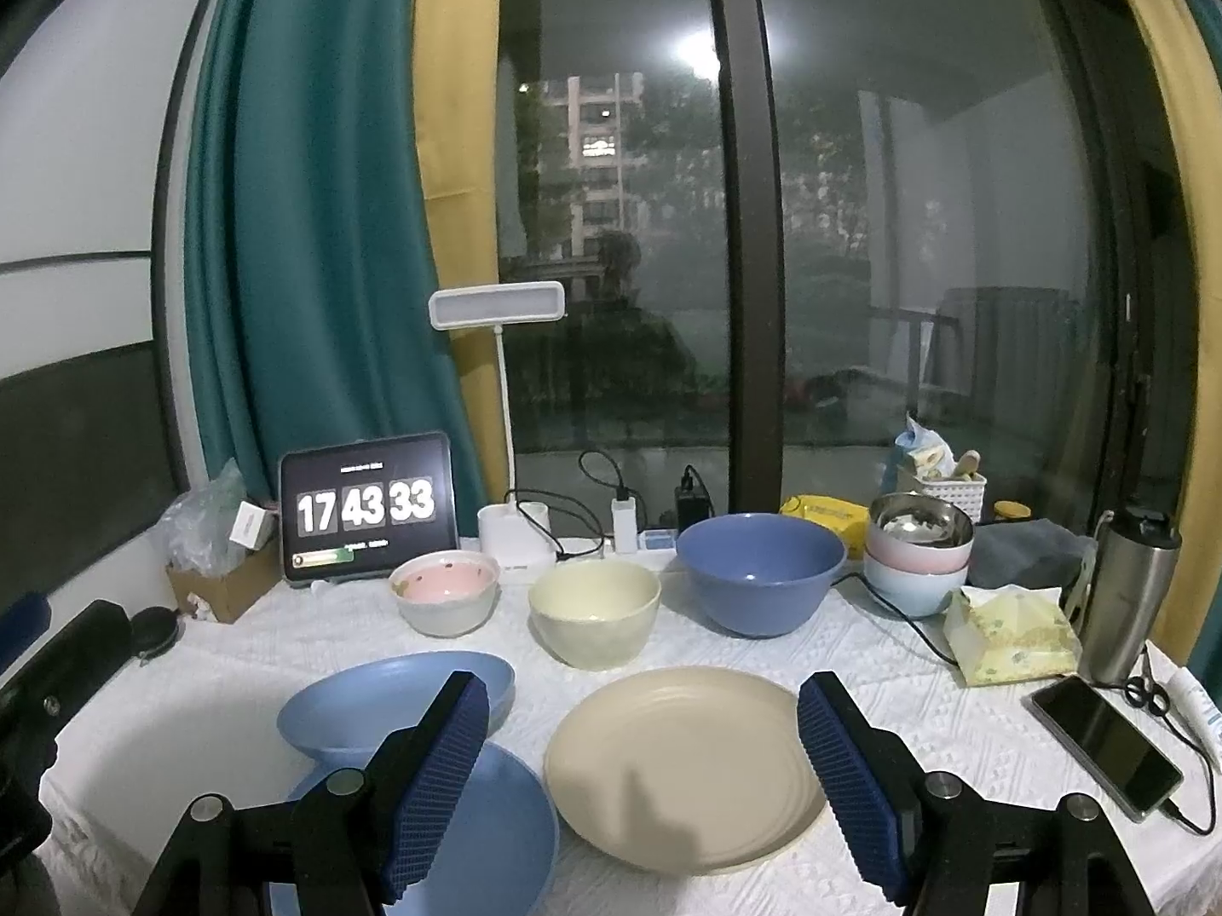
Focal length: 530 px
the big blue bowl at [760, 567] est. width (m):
0.140
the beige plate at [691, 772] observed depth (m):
0.339
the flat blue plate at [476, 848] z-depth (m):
0.272
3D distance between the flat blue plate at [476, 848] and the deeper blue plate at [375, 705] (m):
0.188
